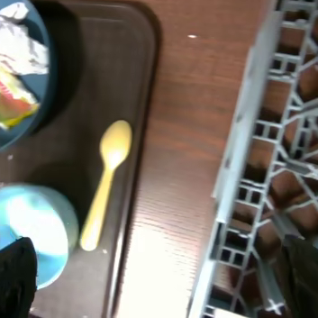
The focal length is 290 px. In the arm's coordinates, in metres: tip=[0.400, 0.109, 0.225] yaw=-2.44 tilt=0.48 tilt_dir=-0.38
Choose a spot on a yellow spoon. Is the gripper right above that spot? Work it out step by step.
Yellow spoon: pixel (107, 177)
Spot straight below the gripper: (202, 184)
Gap right in the image: about -0.108 m
Gap up in the image: about 0.005 m
Image right, in the arm's axes = (cos(yaw), sin(yaw)) = (cos(-2.44), sin(-2.44)) = (-0.764, -0.645)
Image up, in the arm's axes = (-sin(yaw), cos(yaw)) = (0.645, -0.764)
Move = gap right * image right + gap up * image up = -0.108 * (-0.764, -0.645) + 0.005 * (0.645, -0.764) = (0.086, 0.066) m
Goal = tip + move = (0.400, 0.109) + (0.086, 0.066) = (0.486, 0.175) m
Distance to move = sqrt(0.086^2 + 0.066^2) = 0.108 m
Lined up (within 0.02 m)? 0.108 >= 0.02, so no
